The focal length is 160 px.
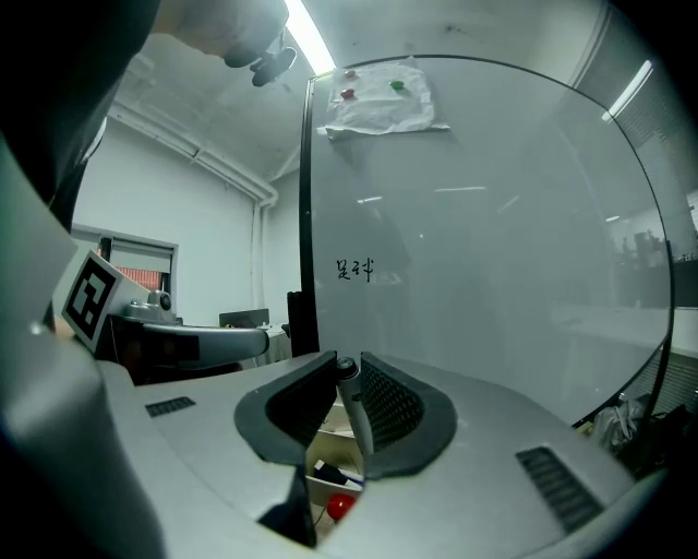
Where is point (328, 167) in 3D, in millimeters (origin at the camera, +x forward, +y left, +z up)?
(229, 31, 168)

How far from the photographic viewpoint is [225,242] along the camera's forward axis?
78.56 inches

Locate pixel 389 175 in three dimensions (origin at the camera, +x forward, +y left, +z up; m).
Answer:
(0.203, -0.057, 0.138)

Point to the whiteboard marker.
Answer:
(354, 406)

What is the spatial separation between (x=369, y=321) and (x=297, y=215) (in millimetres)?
2698

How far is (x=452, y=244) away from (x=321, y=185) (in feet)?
0.659

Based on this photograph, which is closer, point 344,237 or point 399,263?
point 399,263

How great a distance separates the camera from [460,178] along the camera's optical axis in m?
0.178

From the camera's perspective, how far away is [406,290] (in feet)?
0.624

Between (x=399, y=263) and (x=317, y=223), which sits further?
(x=317, y=223)

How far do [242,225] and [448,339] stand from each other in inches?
114.57

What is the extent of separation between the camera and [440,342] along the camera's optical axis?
0.574ft

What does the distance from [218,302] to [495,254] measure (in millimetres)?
2519

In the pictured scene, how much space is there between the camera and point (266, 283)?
2594 mm

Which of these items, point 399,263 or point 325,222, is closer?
point 399,263

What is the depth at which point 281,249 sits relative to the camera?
255.9 centimetres

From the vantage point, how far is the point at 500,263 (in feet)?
0.528

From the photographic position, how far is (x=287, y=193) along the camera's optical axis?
2.640m
